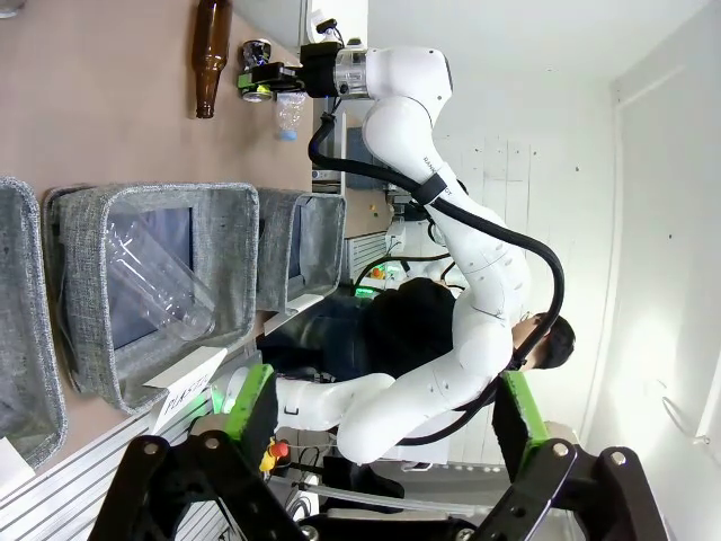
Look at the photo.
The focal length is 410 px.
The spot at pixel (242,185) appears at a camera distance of 0.51 meters.
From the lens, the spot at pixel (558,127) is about 2.78 meters away.
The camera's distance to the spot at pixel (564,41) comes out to 2.16 meters.
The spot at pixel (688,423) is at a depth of 1.59 meters.
